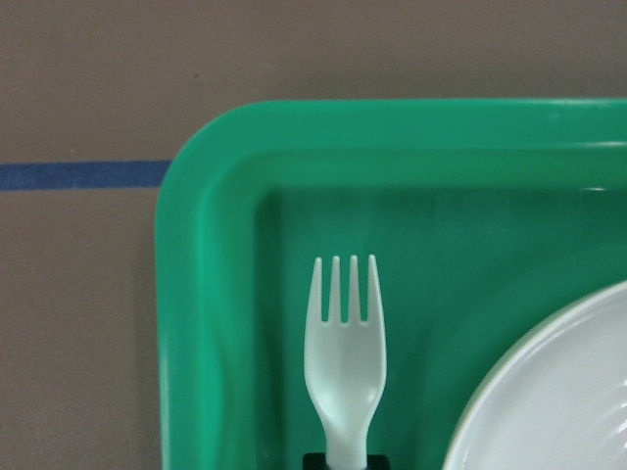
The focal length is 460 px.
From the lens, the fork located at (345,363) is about 15cm away.
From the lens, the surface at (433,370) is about 18cm away.
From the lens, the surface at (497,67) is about 17cm away.
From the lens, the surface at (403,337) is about 18cm away.
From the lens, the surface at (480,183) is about 17cm away.
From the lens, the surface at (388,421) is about 18cm away.
